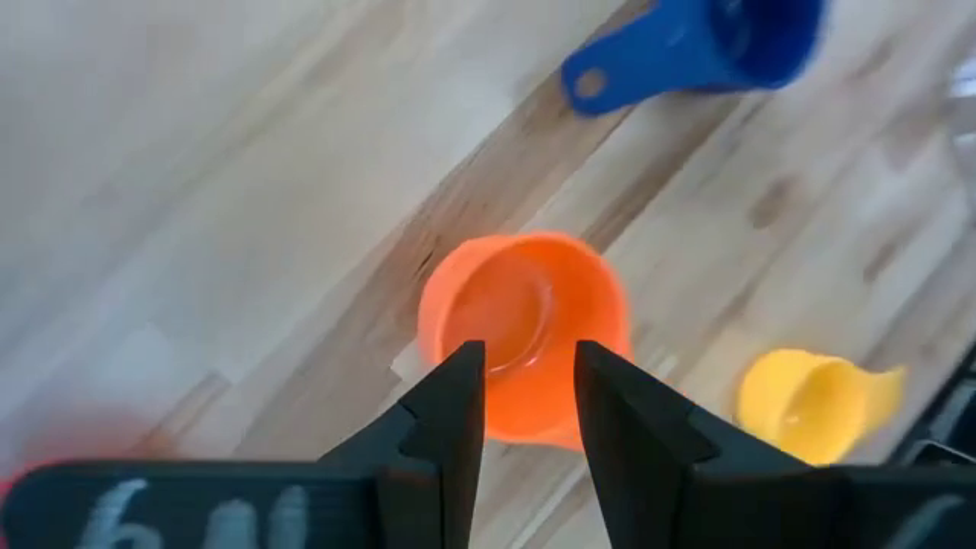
To centre the dark blue cup at pixel (709, 52) by extending the frame, which side should I extend, right or left? Answer: right
Relative to the yellow cup at pixel (815, 403), is a rightward gripper move in the camera view a move toward or away from it? Answer: toward
Suppose a person claims the dark blue cup at pixel (709, 52) is farther from the lens than the yellow cup at pixel (815, 403). Is that person wrong or right? Answer: wrong
A stop to keep the yellow cup at pixel (815, 403) from being shoved away by the gripper should go on which side of the yellow cup at pixel (815, 403), right or left, in the camera's view? Answer: right
To bring the dark blue cup at pixel (709, 52) to the middle of the view, should the viewport pan left or right? Answer: right
